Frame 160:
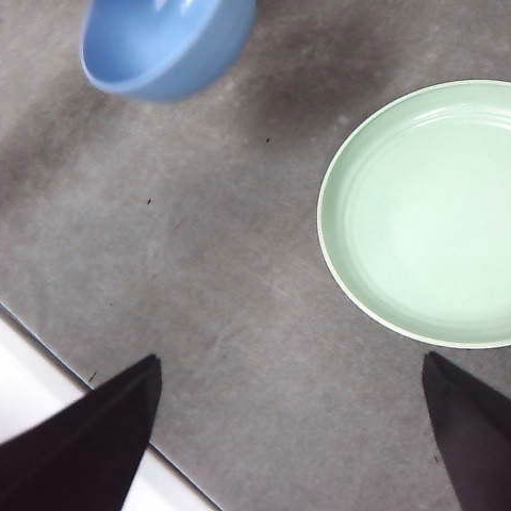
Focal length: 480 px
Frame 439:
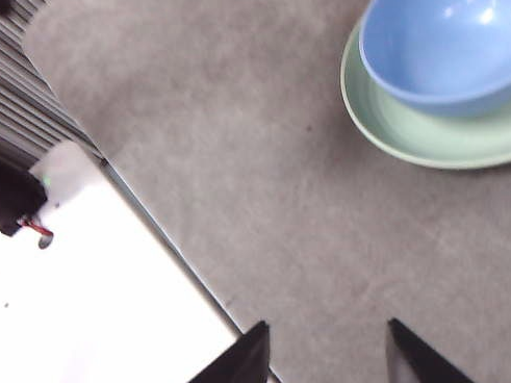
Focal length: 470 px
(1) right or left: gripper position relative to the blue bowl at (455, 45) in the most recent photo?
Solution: left
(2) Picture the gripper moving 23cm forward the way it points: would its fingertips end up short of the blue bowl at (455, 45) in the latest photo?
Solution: yes
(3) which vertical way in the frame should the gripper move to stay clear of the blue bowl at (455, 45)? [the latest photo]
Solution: down
